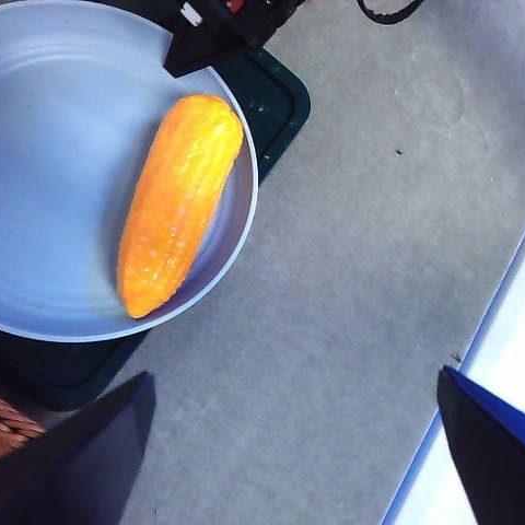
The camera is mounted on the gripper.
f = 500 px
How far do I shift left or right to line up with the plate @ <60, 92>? 15.1 cm left
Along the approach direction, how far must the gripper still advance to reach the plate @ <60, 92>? 22.9 cm
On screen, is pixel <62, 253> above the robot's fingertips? yes
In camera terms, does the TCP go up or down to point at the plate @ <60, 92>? up
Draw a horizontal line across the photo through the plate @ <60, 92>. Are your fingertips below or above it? below
